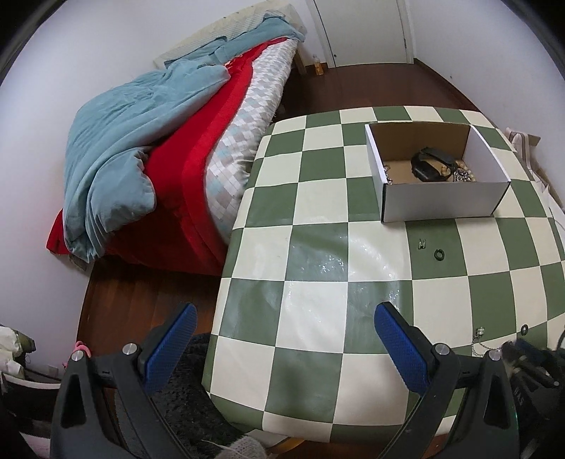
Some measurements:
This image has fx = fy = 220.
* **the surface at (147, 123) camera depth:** 463 mm
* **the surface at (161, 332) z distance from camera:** 77 mm
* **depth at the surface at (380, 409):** 150 mm
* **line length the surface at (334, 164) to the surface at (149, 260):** 653 mm
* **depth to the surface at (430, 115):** 322 mm
